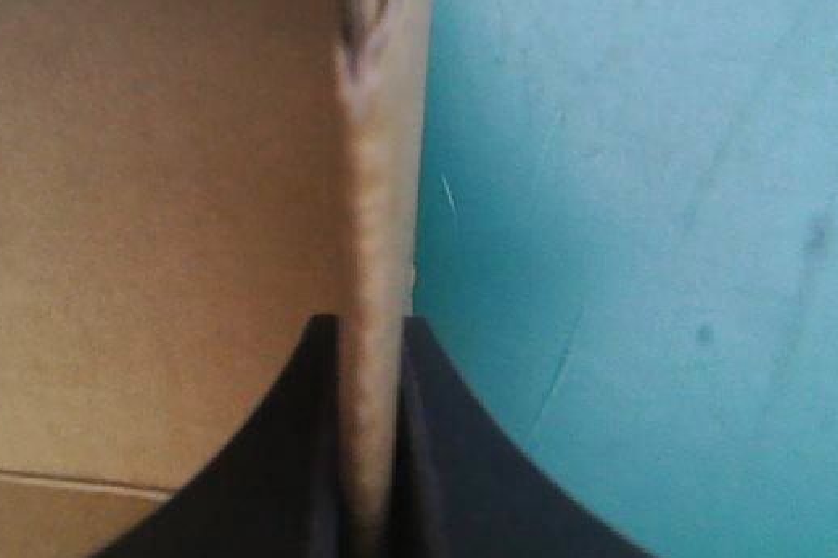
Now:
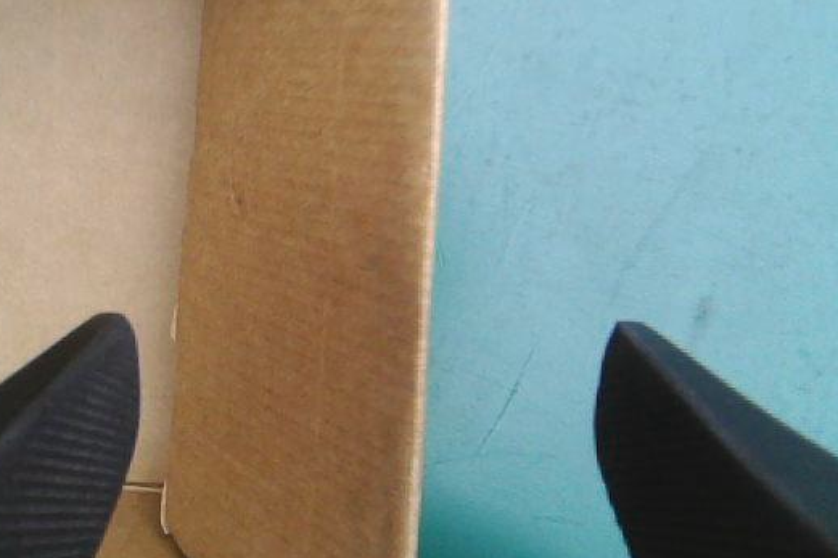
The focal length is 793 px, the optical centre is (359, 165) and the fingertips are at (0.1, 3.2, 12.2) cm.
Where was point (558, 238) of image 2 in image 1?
[605, 154]
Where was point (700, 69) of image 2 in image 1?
out of view
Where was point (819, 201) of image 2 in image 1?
out of view
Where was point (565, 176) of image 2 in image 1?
[605, 67]
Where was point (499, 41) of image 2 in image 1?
out of view
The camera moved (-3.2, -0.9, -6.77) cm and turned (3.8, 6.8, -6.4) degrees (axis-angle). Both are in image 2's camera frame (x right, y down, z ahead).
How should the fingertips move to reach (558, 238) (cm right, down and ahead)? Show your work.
Same point in image 1: (605, 154)
Lens distortion: small
Corrected for the turn = (605, 154) rotated by (-3.8, -6.8, 6.4) degrees = (502, 228)
Shift in x = 502 - 558 = -56 px
Pixels from centre = 502 - 359 = 143 px
Depth = (focal length × move right - pixels from centre × move ahead) / shift = (793 × (-3.2) - 143 × (-6.77)) / (-56) = (-2537.6 - (-968.11)) / (-56) = -1569.49 / (-56) = 28.0 cm
Right of the camera = (x - centre x) × depth / focal length = (558 - 359) × 28.0 / 793 = 7.0 cm
Down from the camera = (y - centre y) × depth / focal length = (238 - 165) × 28.0 / 793 = 2.6 cm
From the fingertips = (right, down, depth) - fingertips = (7.0, 2.6, 28.0) - (0.1, 3.2, 12.2) = (6.9, -0.6, 15.8) cm
Between the fingers? no
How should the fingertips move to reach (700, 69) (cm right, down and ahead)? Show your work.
Same point in image 1: out of view, so can't triangulate
Estimated depth ≈ 28.0 cm
Right of the camera = (x - centre x) × depth / focal length = (700 - 359) × 28.0 / 793 = 12.0 cm
Down from the camera = (y - centre y) × depth / focal length = (69 - 165) × 28.0 / 793 = -3.4 cm
From the fingertips = (right, down, depth) - fingertips = (12.0, -3.4, 28.0) - (0.1, 3.2, 12.2) = (11.9, -6.6, 15.8) cm
Between the fingers? no
